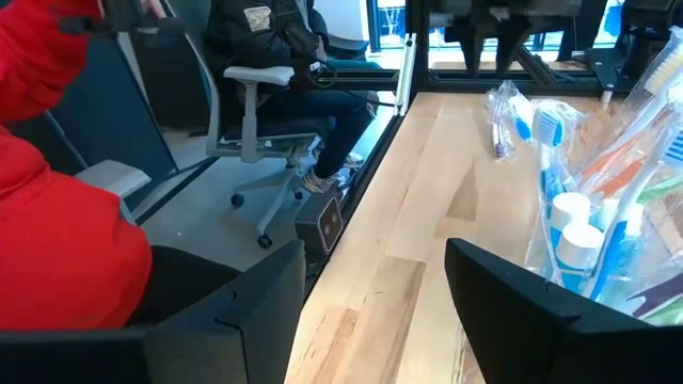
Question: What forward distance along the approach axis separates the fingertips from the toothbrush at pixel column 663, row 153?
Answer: Around 8.8 centimetres forward.

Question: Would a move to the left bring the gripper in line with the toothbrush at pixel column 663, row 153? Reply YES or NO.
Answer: NO

